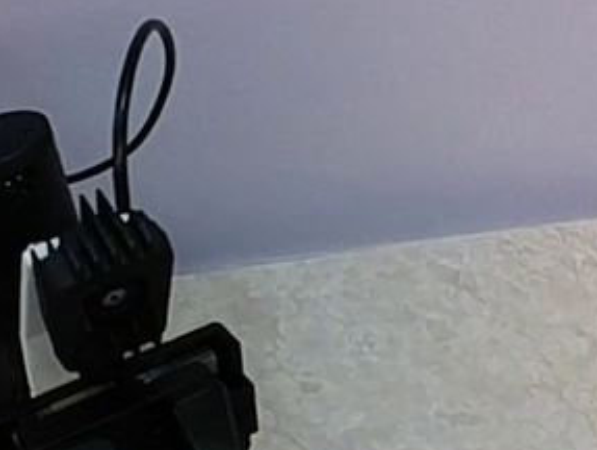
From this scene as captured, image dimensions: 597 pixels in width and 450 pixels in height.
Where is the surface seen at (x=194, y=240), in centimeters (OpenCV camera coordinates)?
(-11.5, 1.7, 77.9)

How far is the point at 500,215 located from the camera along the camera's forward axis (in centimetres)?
83.2

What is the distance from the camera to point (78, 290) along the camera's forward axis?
0.177m

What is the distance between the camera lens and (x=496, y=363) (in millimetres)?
614

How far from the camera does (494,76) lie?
72.4cm

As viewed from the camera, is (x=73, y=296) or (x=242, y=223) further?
(x=242, y=223)

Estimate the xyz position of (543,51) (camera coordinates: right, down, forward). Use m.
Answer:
(0.261, -0.188, 0.715)

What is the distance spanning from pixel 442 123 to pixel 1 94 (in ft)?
1.486

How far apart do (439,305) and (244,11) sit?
1.101 ft

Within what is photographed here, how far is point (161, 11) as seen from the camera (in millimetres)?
627

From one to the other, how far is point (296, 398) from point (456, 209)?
335 millimetres

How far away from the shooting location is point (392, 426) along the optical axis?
1.852 feet

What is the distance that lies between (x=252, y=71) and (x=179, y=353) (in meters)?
0.465

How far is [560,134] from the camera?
780 mm

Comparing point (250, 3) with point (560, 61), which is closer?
point (250, 3)

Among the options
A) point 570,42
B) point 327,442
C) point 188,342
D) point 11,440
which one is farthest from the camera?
point 570,42

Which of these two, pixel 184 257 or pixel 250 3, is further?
pixel 184 257

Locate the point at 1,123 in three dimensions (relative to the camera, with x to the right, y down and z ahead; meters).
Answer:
(-0.127, -0.045, 0.285)

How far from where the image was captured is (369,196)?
2.571ft

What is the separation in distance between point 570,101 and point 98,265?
698 mm

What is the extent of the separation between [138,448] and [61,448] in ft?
0.098

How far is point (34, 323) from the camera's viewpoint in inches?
8.50

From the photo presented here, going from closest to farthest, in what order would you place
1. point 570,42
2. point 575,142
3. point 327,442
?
point 327,442, point 570,42, point 575,142
